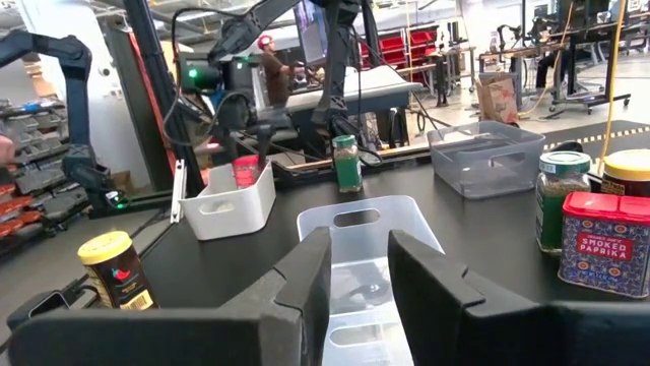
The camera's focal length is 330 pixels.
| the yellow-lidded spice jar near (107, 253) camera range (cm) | 34 |
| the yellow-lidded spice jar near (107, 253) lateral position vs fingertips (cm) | left by 24 |
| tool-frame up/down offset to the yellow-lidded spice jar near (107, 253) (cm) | down by 13 |
